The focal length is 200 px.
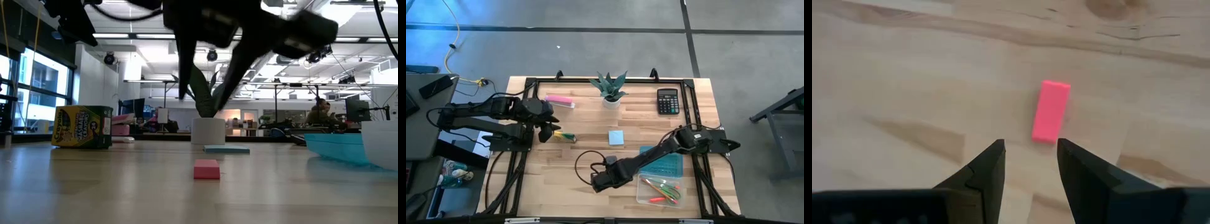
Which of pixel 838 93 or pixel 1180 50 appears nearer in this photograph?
pixel 1180 50

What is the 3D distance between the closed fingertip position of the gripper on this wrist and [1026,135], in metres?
0.056

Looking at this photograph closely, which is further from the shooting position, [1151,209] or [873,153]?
[873,153]

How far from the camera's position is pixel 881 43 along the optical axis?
17.1cm

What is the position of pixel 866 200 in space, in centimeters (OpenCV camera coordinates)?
(-2.6, 1.5, 3.5)

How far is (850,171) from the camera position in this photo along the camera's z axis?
22.7cm

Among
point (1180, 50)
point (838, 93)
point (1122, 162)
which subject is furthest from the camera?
point (838, 93)

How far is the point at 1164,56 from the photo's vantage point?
127 mm

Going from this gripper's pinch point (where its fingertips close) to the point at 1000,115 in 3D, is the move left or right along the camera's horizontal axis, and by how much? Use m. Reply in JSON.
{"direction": "left", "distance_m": 0.022}

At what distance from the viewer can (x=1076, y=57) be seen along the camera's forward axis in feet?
0.458

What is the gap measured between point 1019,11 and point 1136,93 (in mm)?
98

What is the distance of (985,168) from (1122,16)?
12.5 cm

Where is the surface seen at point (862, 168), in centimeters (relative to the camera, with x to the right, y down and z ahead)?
(-16.8, 6.2, 22.1)

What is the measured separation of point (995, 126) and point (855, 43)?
0.145 meters

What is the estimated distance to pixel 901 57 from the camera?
17.1cm

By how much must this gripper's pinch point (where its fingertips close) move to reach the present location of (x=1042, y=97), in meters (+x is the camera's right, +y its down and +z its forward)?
(0.009, -0.030, 0.040)

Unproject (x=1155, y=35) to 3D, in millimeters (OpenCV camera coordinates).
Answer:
(88, -49, 125)

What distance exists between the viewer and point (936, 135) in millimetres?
186

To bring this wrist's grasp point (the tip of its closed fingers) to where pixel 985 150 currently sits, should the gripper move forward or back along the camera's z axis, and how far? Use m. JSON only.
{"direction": "back", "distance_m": 0.020}

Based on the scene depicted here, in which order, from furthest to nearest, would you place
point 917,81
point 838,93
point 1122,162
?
1. point 838,93
2. point 917,81
3. point 1122,162

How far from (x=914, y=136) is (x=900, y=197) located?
0.573 feet

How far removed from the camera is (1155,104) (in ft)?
0.446

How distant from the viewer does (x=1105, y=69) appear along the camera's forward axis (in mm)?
137

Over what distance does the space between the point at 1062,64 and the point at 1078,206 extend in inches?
3.77

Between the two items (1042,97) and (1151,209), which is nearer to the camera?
(1151,209)

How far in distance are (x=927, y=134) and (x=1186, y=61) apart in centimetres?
20.5

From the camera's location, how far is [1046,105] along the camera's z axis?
5.92 inches
